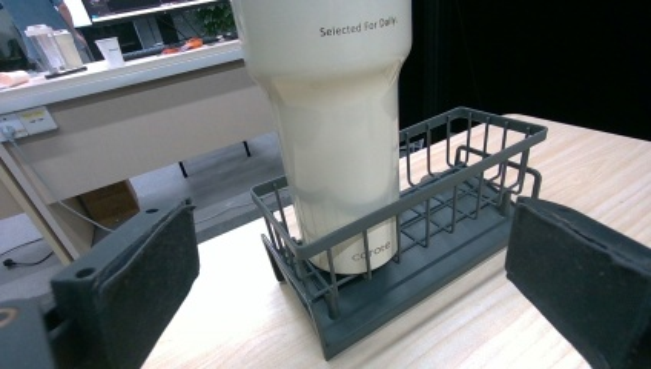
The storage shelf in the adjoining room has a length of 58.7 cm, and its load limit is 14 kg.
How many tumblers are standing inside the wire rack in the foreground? There is one tumbler standing inside the rack.
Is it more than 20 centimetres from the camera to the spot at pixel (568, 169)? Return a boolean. true
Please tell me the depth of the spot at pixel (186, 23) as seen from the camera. about 344.5 centimetres
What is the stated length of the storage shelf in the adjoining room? 58.7 cm
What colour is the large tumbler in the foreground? The large tumbler is cream or off-white.
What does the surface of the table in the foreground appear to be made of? Light wood or wood-effect laminate
